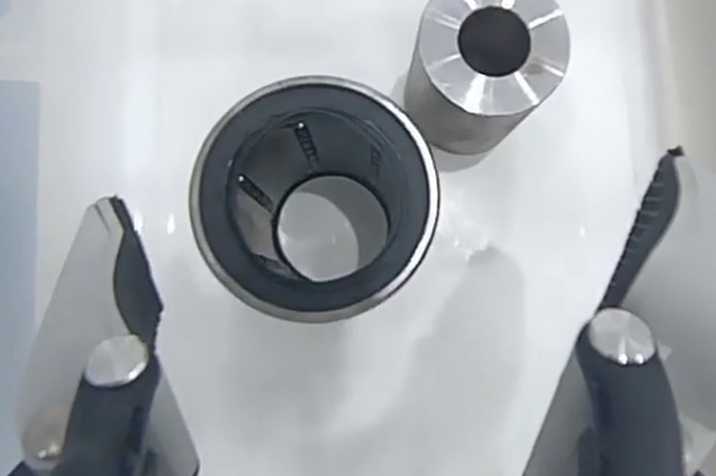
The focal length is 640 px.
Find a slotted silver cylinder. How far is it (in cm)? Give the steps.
Location: (490, 63)
Endpoints: (430, 0), (529, 113)
Span in the image = sqrt((529 - 430)^2 + (113 - 0)^2) = 150 px
Actual span ≈ 3.7 cm
Depth = focal length * actual span / span in the image = 640 * 3.7 / 150 = 15.8 cm
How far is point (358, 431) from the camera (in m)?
0.191
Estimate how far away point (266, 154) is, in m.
0.147
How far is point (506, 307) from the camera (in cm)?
19.7
